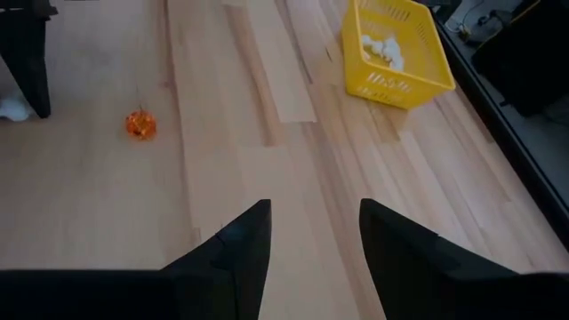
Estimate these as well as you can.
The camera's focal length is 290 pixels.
1. Distance between the spot at x=418, y=95 and the spot at x=74, y=91 please
Measure in centimetres.
33.4 cm
2. Find the real distance, not the image one, between the spot at x=74, y=61 and the spot at x=169, y=169. Measure in centimetres.
13.3 cm
3. Tell me how much more distant the spot at x=517, y=74 is than the spot at x=74, y=91. Measure in centimetres.
162.2 cm
4. In terms of distance from the camera, by what margin does the spot at x=418, y=95 exceed the spot at x=169, y=169? Measure in centimetres.
9.3 cm
5. From where this photo was taken, how far away is the spot at x=425, y=290? Measure in centimetres.
6.4 cm
